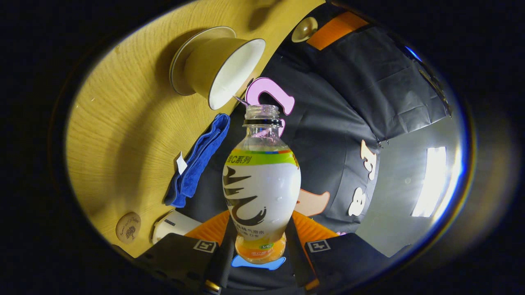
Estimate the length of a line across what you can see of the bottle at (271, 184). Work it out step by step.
True span ≈ 5.6 cm
Opposite edges: (222, 184), (300, 184)
Apparent span = 300 - 222 = 78 px
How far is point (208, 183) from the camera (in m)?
0.52
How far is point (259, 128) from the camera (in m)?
0.10
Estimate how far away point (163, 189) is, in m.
0.24
